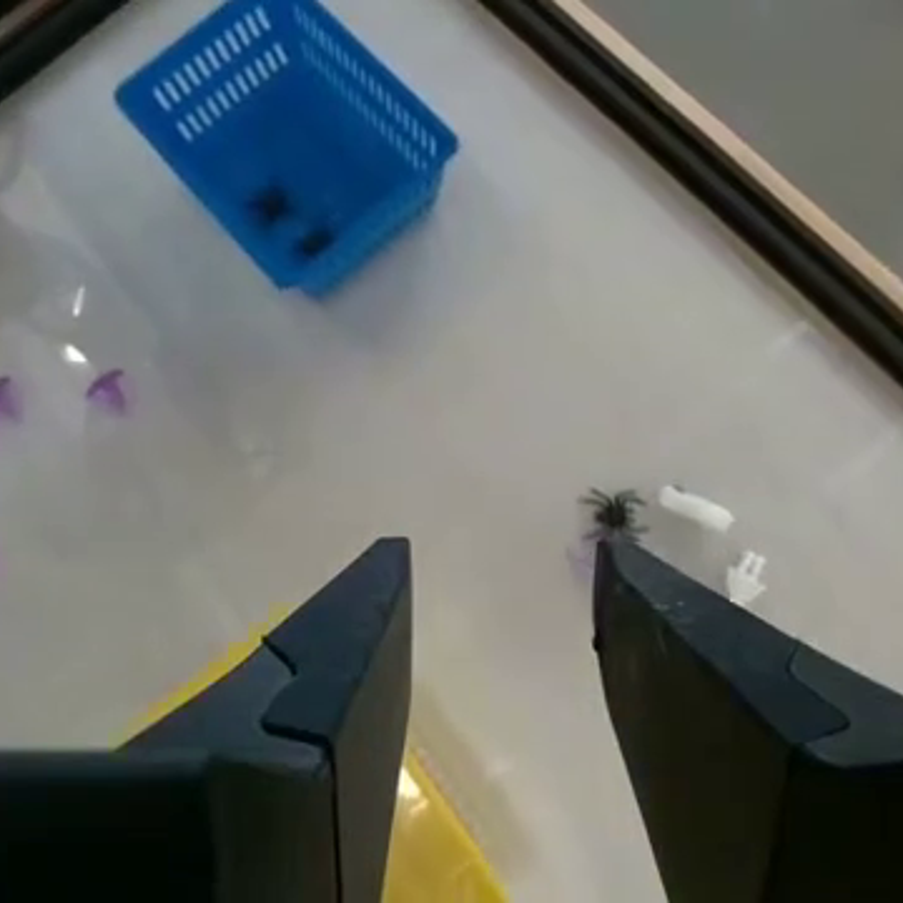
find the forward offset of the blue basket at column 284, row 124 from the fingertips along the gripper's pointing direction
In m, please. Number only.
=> 0.406
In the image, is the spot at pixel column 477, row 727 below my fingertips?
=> yes
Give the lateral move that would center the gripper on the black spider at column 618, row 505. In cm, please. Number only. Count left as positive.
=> -7.4
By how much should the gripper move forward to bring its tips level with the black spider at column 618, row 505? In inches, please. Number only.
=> 10.7
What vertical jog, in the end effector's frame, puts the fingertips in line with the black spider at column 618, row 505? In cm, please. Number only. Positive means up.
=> -11.2
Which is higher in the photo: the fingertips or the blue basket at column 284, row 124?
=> the blue basket at column 284, row 124
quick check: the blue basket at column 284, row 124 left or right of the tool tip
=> left
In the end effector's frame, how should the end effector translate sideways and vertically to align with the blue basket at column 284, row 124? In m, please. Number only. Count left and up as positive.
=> [0.103, 0.065]
